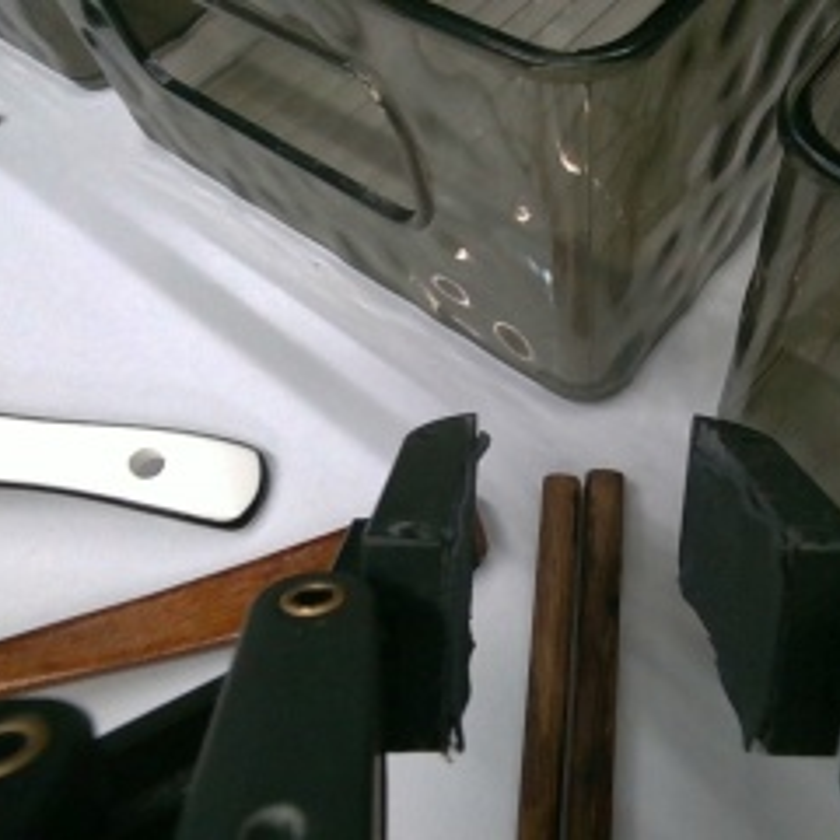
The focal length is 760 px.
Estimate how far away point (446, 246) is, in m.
0.132
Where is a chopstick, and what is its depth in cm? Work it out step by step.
Location: (565, 799)
Edge pixels: (533, 653), (617, 656)
Apparent size = sqrt((617 - 533)^2 + (656 - 653)^2) = 84 px
True size: about 1.4 cm
Distance = focal length * true size / apparent size = 760 * 1.4 / 84 = 12.7 cm
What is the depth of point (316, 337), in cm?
16.2
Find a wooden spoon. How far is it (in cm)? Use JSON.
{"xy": [183, 621], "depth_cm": 12.8}
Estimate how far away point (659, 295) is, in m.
0.137
